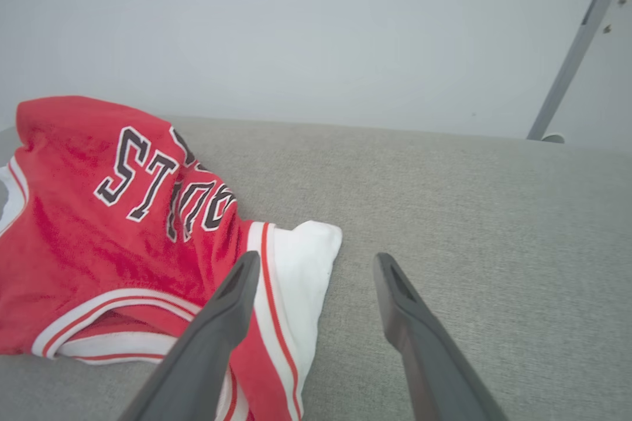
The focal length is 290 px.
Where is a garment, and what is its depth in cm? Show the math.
Pixel: (107, 222)
Edge pixels: (113, 363), (181, 138)
Size in pixels = √((181 − 113)² + (363 − 138)²) = 235 px
True size ≈ 17.5 cm
Depth = focal length × true size / size in pixels = 290 × 17.5 / 235 = 21.6 cm
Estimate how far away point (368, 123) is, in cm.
54.3
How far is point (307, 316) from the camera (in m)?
0.183
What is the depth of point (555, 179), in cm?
29.3
